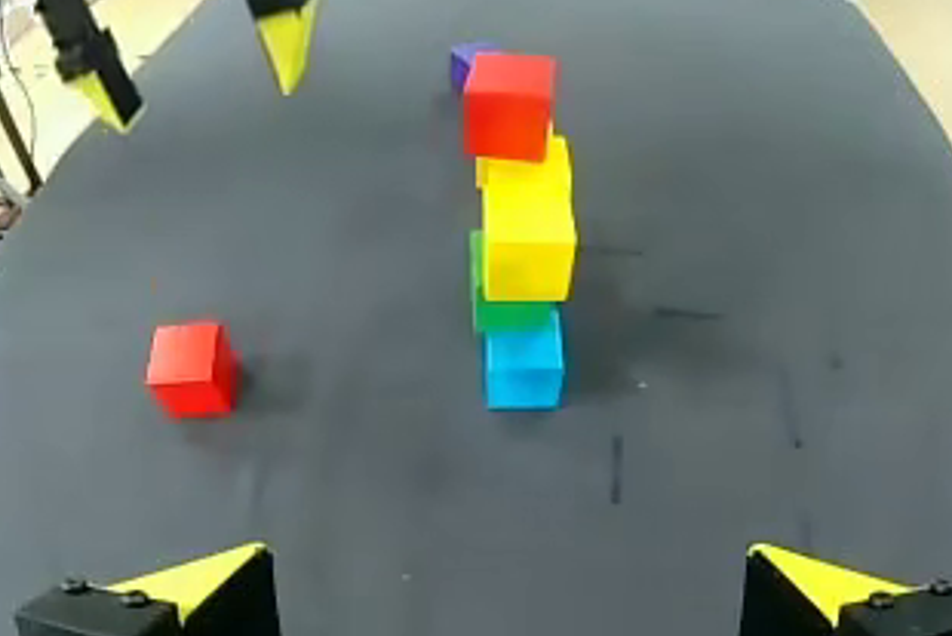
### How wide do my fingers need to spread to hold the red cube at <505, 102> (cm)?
3.1 centimeters

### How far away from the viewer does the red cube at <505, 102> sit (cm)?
21.6 centimeters

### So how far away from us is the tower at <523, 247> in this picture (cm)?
21.4 centimeters

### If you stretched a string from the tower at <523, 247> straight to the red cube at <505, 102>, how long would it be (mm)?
52 millimeters

